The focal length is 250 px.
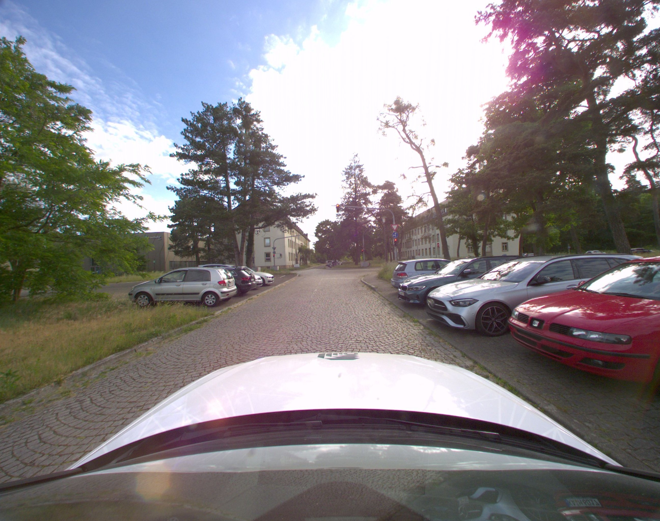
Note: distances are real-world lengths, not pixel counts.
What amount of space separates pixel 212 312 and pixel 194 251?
1822 inches

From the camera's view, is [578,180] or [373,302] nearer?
[373,302]

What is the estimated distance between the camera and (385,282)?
49.6 ft

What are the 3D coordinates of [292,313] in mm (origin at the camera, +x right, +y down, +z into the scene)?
(-1273, 1632, 7547)

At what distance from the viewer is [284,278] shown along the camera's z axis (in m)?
24.9

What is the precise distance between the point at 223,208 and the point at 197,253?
81.2 ft

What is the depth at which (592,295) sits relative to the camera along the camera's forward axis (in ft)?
11.1

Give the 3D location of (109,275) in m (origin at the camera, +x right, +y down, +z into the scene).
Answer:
(-8.04, 0.59, 8.80)

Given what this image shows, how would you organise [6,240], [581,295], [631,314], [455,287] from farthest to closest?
[6,240]
[455,287]
[581,295]
[631,314]

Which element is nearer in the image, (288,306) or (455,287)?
(455,287)

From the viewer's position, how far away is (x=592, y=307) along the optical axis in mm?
3053

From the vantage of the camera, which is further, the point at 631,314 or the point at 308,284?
the point at 308,284

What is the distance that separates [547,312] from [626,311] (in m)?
0.68

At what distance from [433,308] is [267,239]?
56175 millimetres

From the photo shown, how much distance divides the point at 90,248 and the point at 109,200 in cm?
205

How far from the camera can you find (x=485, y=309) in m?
4.84

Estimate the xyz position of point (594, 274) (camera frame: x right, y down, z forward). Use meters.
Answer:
(4.21, 0.26, 4.00)

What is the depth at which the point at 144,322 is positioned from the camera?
6.19 meters

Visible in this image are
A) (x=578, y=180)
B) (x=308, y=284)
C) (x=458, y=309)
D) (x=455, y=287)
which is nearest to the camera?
(x=458, y=309)

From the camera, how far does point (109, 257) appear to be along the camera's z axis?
8.96 m

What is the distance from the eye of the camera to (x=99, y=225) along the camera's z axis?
8580 millimetres

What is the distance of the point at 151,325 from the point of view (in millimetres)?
6139

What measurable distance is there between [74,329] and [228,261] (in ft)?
161
